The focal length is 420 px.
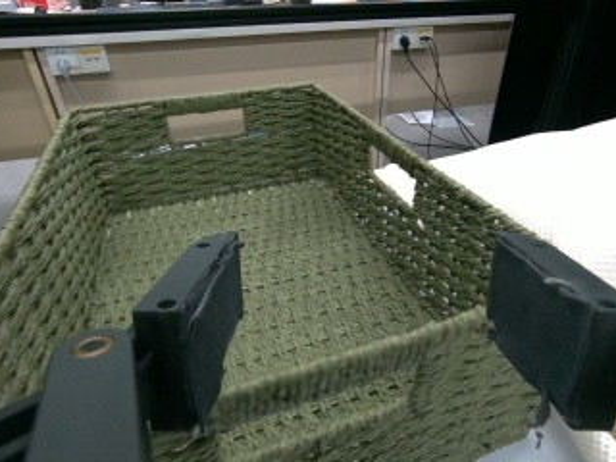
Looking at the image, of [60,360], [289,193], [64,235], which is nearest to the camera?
[60,360]

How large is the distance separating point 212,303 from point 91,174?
0.40 meters

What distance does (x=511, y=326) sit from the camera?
9.0cm

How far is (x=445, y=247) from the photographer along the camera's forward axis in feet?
0.96

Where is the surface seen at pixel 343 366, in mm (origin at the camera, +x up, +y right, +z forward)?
(-49, 13, 151)

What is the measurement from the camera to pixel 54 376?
63 mm

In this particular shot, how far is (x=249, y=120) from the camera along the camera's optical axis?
470 mm

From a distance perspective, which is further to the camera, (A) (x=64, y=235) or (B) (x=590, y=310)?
(A) (x=64, y=235)

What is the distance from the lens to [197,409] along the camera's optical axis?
7.5 cm

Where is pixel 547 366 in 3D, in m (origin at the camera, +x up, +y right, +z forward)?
(-0.026, 0.046, 0.077)

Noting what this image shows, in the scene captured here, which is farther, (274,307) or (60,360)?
(274,307)

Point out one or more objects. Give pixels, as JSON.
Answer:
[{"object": "basket", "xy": [249, 253]}]

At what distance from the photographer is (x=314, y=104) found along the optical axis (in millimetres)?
476

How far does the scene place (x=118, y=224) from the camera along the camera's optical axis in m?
0.45

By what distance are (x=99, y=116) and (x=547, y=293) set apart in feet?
1.46

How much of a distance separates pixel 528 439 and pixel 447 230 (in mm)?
139

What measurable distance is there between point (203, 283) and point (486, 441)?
0.703 feet

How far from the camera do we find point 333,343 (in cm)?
30.2
